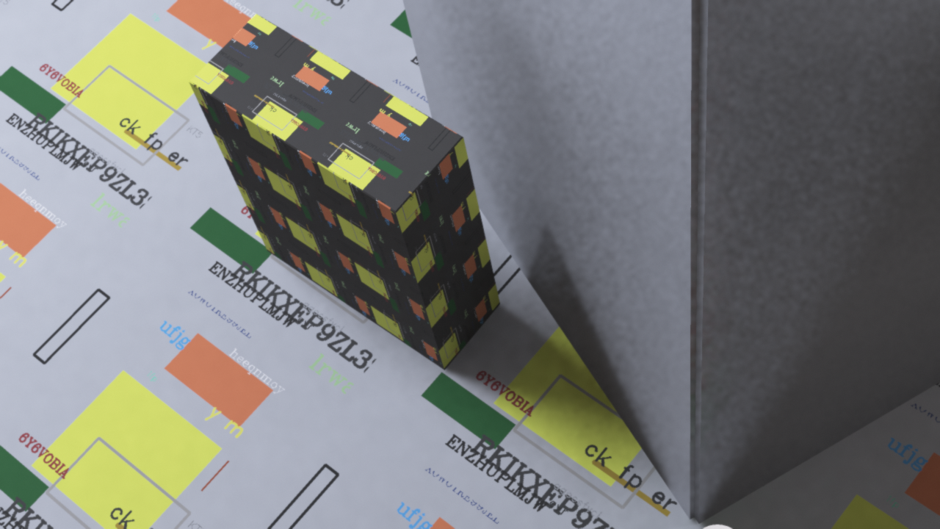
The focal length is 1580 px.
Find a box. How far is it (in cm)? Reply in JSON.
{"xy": [352, 187], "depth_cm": 95.4}
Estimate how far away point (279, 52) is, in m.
1.007
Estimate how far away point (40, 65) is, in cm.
131.0
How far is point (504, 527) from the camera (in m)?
1.065
